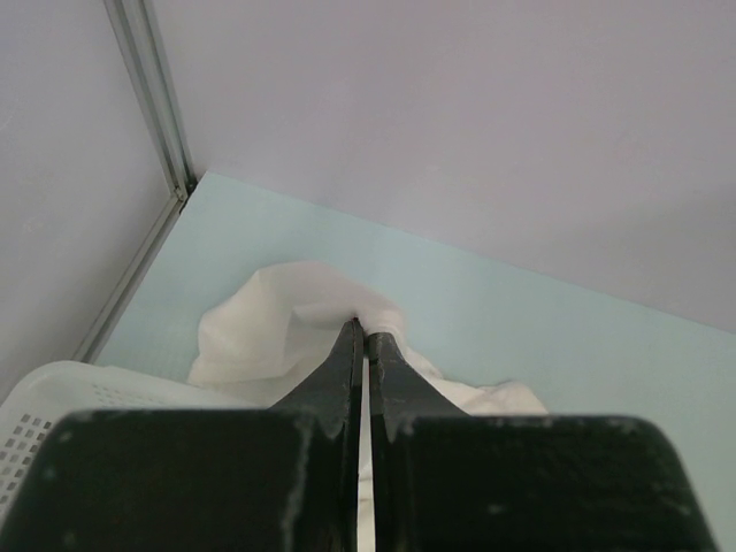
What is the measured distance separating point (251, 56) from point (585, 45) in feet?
1.037

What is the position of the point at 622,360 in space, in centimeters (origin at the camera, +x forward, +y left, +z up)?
(60.7, -34.2, -11.0)

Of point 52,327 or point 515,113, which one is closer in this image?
point 515,113

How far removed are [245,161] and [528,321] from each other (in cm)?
43.9

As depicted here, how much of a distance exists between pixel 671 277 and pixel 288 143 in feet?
1.723

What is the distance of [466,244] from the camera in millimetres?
634

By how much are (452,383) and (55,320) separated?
45.4 centimetres

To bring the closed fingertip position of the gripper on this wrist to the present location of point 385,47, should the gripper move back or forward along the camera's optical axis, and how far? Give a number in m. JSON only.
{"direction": "forward", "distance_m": 0.265}

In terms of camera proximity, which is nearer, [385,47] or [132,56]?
[385,47]

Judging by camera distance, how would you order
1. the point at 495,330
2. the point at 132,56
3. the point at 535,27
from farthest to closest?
1. the point at 495,330
2. the point at 132,56
3. the point at 535,27

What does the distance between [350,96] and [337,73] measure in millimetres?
28

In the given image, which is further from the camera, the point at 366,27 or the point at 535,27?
the point at 366,27

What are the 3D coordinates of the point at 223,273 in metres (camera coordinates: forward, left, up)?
(0.573, 0.189, 0.008)

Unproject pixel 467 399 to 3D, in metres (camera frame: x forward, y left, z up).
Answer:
(0.537, -0.114, -0.144)

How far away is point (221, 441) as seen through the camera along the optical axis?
0.034 metres

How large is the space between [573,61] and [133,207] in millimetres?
519

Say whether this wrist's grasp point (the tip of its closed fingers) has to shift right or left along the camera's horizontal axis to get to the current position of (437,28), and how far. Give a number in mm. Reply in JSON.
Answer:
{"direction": "right", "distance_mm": 59}

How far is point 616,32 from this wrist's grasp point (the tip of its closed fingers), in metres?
0.359

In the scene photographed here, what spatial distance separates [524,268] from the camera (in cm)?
64.7

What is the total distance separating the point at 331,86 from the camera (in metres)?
0.466

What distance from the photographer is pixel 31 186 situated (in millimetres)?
391

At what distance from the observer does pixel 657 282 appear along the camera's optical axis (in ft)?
1.970

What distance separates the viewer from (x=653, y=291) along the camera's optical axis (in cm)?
61.8

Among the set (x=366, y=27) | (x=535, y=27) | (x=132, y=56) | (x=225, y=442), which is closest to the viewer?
(x=225, y=442)

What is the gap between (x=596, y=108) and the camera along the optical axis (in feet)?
1.363

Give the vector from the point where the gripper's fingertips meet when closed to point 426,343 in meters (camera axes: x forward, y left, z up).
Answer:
(0.424, -0.071, -0.063)

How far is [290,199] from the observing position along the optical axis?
640 mm
